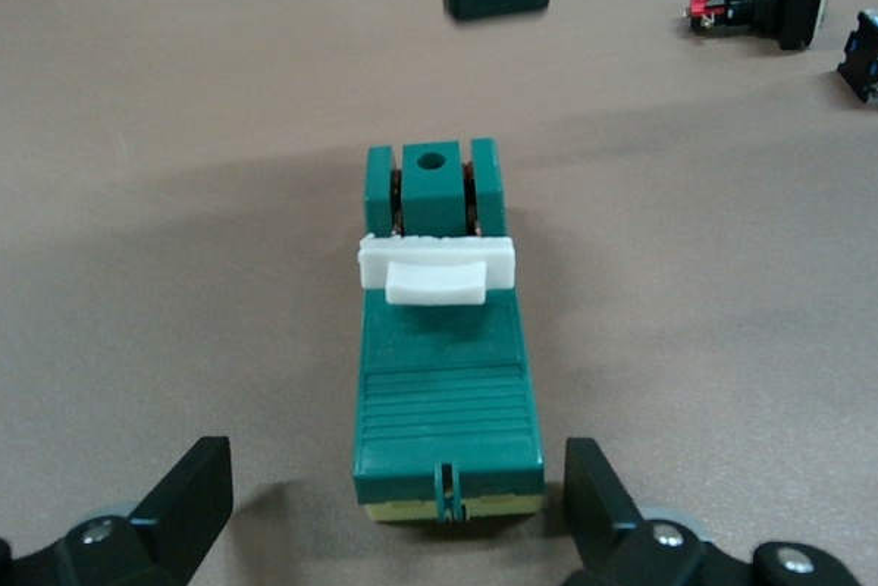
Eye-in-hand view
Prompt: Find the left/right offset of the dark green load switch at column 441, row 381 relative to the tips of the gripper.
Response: Right: 0.5 inches

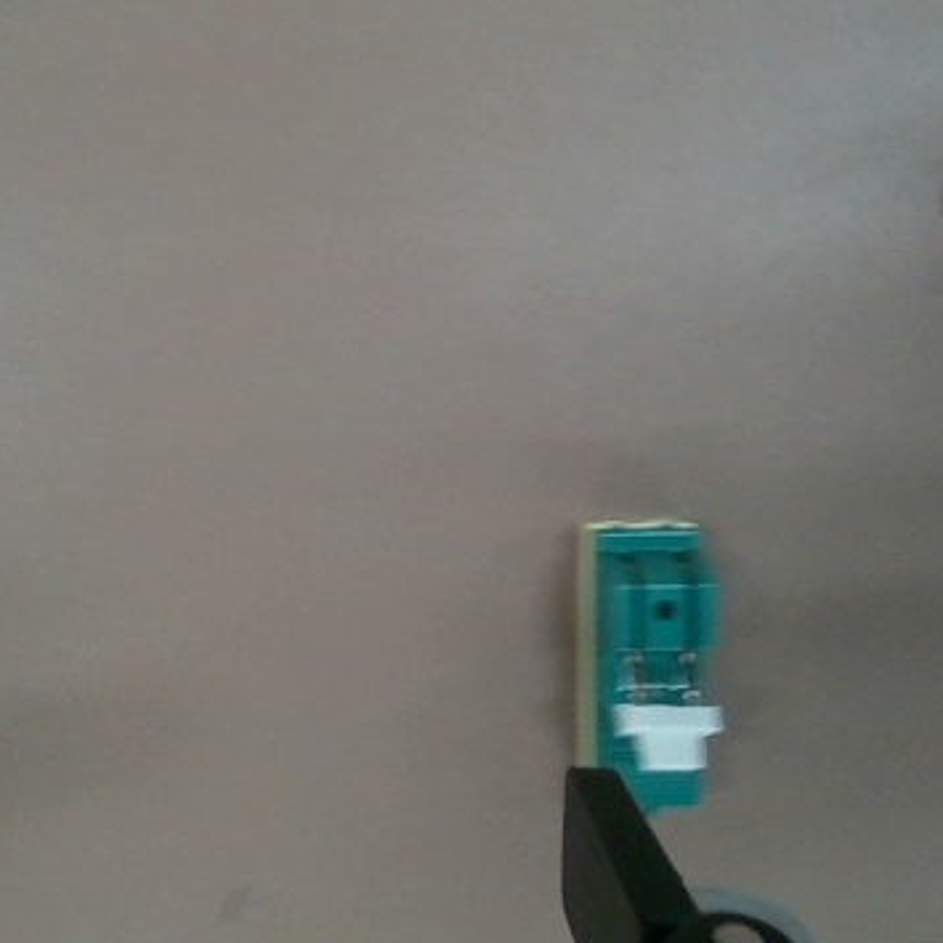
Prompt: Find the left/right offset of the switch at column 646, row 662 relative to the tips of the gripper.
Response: Right: 5.5 inches

